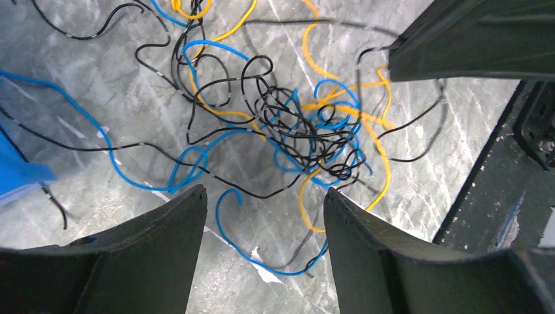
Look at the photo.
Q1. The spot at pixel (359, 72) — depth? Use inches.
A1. Relative to the camera, the spot at pixel (359, 72) sits at a depth of 9.0 inches.

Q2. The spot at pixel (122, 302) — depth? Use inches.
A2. Relative to the camera, the spot at pixel (122, 302) sits at a depth of 2.7 inches.

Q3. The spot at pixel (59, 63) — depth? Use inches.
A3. Relative to the camera, the spot at pixel (59, 63) sits at a depth of 6.2 inches.

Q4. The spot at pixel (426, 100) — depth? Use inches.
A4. Relative to the camera, the spot at pixel (426, 100) sits at a depth of 10.0 inches.

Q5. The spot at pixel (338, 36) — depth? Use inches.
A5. Relative to the camera, the spot at pixel (338, 36) sits at a depth of 8.8 inches.

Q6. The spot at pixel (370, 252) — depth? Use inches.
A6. Relative to the camera, the spot at pixel (370, 252) sits at a depth of 3.0 inches.

